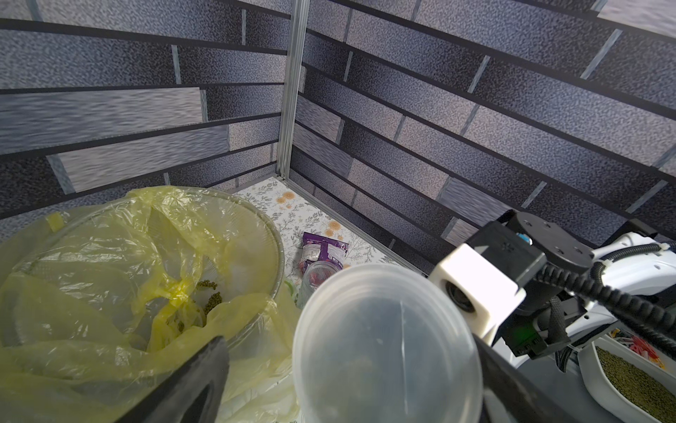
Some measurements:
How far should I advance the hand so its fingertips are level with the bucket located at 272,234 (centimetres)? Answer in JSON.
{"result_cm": 21.2}
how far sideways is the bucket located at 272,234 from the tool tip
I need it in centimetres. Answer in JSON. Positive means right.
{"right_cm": -9.4}
